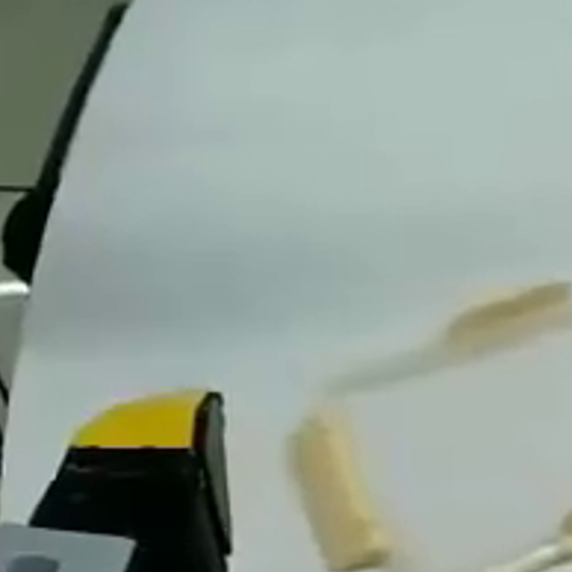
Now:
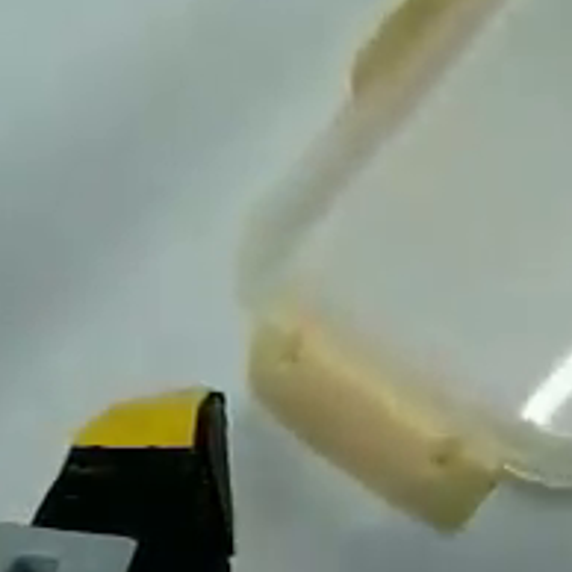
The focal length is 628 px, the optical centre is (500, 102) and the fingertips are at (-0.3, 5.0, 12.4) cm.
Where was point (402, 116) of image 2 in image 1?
[464, 361]
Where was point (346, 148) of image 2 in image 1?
[421, 359]
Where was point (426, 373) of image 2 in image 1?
[384, 491]
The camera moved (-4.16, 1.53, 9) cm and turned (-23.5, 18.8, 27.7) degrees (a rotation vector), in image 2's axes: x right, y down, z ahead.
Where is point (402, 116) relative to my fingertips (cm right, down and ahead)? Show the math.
In image 1: (464, 361)
Lens distortion: too large to triangulate
Depth ≈ 17.8 cm
Right of the camera = (x - centre x) × depth / focal length = (402 - 500) × 17.8 / 628 = -2.8 cm
Down from the camera = (y - centre y) × depth / focal length = (116 - 102) × 17.8 / 628 = 0.4 cm
From the fingertips = (right, down, depth) - fingertips = (-2.8, 0.4, 17.8) - (-0.3, 5.0, 12.4) = (-2.5, -4.6, 5.4) cm
Between the fingers? no
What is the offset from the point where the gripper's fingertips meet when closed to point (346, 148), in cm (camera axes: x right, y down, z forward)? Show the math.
In image 1: (421, 359)
Lens distortion: too large to triangulate
Depth ≈ 17.2 cm
Right of the camera = (x - centre x) × depth / focal length = (346 - 500) × 17.2 / 628 = -4.2 cm
Down from the camera = (y - centre y) × depth / focal length = (148 - 102) × 17.2 / 628 = 1.3 cm
From the fingertips = (right, down, depth) - fingertips = (-4.2, 1.3, 17.2) - (-0.3, 5.0, 12.4) = (-3.9, -3.7, 4.8) cm
Between the fingers? no
